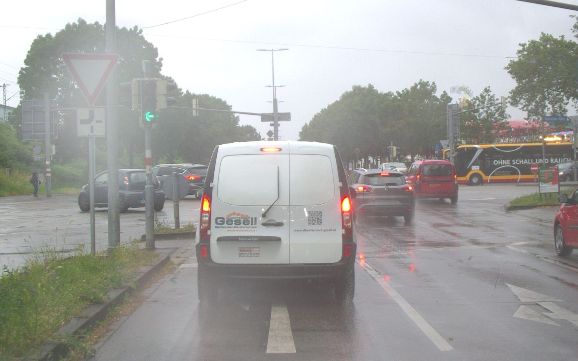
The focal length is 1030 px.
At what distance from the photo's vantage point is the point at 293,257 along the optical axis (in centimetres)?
1061

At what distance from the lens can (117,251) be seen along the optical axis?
14313 mm

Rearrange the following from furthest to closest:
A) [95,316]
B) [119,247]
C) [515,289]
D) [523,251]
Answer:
[523,251], [119,247], [515,289], [95,316]

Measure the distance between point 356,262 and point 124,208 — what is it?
626 centimetres

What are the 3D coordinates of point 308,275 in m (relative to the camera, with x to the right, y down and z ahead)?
(0.22, 1.01, 10.62)

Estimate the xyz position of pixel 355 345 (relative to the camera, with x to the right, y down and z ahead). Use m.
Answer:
(0.58, 1.42, 8.75)

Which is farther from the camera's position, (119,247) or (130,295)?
(119,247)

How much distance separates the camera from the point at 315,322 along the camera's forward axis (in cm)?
1052

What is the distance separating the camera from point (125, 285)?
11497 millimetres

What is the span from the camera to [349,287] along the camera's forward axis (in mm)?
10788

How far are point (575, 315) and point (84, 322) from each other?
4.97 m

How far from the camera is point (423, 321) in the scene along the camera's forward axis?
1027cm

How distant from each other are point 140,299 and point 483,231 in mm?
13527

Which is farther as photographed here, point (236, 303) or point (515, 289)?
point (515, 289)

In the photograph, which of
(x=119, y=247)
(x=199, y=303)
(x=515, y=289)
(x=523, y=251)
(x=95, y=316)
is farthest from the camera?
(x=523, y=251)

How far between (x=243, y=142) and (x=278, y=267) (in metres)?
1.33

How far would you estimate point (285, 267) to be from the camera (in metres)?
10.6

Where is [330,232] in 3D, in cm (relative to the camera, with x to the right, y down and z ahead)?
(45, 57, 1066)

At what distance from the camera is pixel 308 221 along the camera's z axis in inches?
419

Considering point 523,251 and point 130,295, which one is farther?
point 523,251

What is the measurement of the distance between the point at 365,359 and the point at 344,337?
12.7 inches

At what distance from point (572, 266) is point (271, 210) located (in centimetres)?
676

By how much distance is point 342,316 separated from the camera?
1054 cm
